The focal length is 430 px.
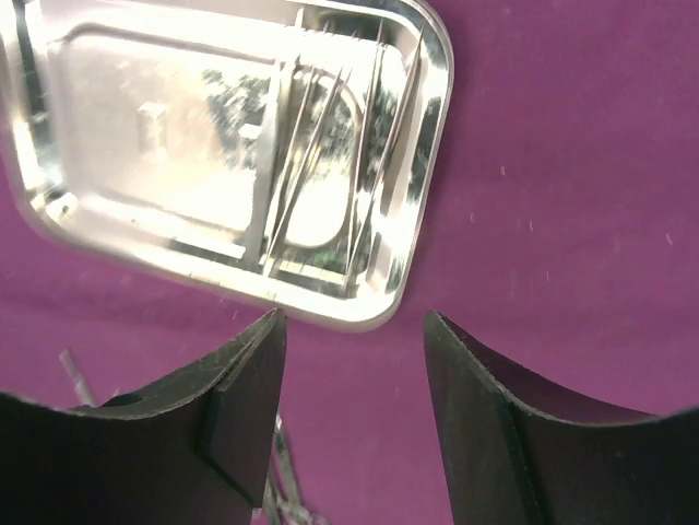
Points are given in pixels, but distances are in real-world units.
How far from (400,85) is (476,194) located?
0.195ft

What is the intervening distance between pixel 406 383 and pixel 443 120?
152 mm

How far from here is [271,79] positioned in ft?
0.658

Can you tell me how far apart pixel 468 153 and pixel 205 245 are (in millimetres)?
156

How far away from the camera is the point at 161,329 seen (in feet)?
0.972

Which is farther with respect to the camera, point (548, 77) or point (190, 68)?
point (190, 68)

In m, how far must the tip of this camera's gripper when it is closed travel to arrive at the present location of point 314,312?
0.107

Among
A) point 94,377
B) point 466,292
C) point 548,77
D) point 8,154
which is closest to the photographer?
point 548,77

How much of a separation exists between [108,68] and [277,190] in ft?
0.354

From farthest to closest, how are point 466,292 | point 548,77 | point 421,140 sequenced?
point 466,292 > point 421,140 > point 548,77

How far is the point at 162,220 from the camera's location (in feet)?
0.832

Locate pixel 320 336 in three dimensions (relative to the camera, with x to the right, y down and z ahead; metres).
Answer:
(-0.023, 0.040, 0.261)

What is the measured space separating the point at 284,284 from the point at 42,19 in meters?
0.184

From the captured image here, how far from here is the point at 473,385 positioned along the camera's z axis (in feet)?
0.282

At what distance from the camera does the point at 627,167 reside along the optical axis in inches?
7.02

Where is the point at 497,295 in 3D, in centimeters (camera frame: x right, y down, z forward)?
(7.1, 1.4, 21.9)

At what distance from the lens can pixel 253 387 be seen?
0.340 feet

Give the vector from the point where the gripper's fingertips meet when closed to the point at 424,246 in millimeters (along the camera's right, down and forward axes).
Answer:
(35, -29, 68)

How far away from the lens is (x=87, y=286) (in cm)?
29.8

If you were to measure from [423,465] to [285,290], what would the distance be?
0.151 metres

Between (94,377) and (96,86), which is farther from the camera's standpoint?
(94,377)

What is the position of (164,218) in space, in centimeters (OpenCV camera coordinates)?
(-11.4, -3.0, 25.2)

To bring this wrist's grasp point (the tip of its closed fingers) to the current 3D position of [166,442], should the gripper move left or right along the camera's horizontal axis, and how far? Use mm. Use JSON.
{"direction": "left", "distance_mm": 24}

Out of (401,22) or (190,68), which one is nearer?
(401,22)

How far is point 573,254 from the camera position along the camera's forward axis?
200 mm

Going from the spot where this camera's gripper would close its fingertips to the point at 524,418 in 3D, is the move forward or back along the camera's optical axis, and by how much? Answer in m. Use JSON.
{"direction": "back", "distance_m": 0.089}

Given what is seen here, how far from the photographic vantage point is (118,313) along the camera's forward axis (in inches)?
11.85
